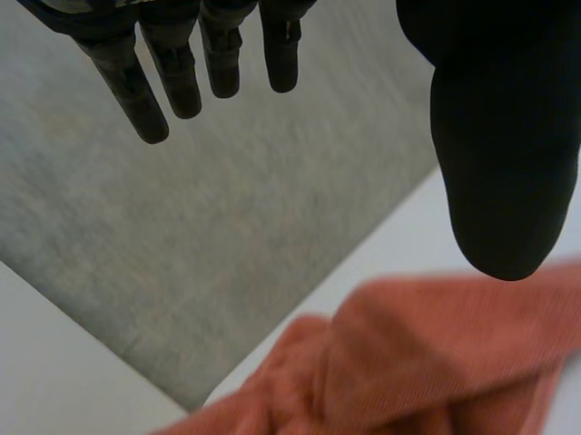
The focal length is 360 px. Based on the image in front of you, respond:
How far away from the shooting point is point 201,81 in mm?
489

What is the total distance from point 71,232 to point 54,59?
0.732 ft

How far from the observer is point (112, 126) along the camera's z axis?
1.547 ft

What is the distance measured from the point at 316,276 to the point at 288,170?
17.1cm

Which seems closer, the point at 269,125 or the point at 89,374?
the point at 89,374

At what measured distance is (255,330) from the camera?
549 mm

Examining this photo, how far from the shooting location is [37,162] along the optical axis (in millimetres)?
457

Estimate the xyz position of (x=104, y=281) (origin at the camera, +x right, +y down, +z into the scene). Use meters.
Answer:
(-0.259, 0.085, 0.492)

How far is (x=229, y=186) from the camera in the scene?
51.5 centimetres

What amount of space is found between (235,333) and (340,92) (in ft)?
1.308

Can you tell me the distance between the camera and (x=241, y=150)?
51.4 centimetres

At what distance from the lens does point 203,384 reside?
540 mm

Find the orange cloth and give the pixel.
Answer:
[427,363]

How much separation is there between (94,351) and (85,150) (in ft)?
0.866

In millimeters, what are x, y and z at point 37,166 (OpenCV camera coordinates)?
(-329, -70, 458)

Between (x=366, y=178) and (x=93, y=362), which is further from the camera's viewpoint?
(x=366, y=178)

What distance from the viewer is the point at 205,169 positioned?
0.505 metres
